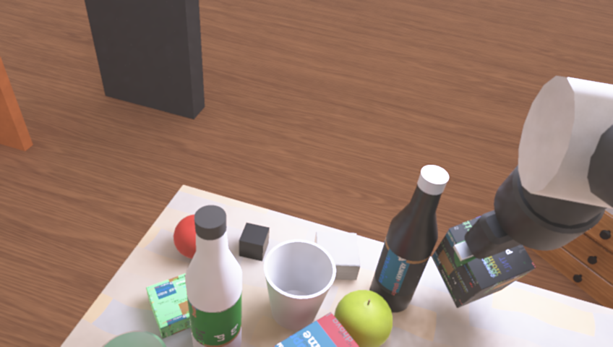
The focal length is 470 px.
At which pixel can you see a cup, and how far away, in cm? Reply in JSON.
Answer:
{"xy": [298, 278], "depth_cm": 64.3}

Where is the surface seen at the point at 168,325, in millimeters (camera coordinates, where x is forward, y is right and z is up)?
(575, -170, -186)

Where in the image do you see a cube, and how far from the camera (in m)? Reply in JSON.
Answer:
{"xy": [254, 241], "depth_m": 0.672}

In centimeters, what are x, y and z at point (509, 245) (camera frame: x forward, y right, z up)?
(44.5, 19.3, -6.8)

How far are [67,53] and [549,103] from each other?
8.358ft

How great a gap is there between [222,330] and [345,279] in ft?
0.719

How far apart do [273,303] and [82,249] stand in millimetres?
1142

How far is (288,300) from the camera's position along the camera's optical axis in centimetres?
55.1

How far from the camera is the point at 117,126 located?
1.986 metres

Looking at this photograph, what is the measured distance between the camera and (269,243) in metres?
0.718

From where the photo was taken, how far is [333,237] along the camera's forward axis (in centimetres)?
69.3

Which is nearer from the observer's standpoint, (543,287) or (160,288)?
(160,288)

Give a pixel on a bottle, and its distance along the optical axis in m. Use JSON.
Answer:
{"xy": [214, 283], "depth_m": 0.472}

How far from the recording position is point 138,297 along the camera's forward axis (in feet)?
2.060

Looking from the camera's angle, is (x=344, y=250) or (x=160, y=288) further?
(x=344, y=250)

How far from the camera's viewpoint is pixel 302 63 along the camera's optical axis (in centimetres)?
254.6

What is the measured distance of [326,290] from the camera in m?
0.558

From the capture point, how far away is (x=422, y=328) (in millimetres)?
635

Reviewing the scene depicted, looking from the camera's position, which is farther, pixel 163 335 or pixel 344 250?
pixel 344 250

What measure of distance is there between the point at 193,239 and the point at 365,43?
7.842 feet

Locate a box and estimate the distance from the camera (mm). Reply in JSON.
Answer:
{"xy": [478, 270], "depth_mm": 510}
